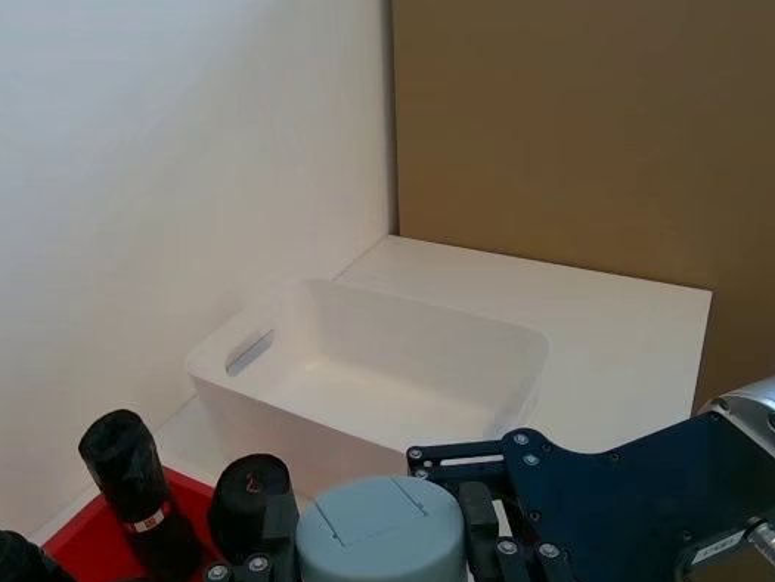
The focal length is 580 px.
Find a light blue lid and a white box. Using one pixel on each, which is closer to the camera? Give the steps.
Light blue lid: at (380, 542), depth ≈ 16.5 cm
White box: at (307, 418), depth ≈ 45.5 cm
Depths: 16.5 < 45.5
Closer to the camera: light blue lid
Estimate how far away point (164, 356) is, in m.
0.623
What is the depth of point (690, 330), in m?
0.712
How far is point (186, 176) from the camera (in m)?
0.596
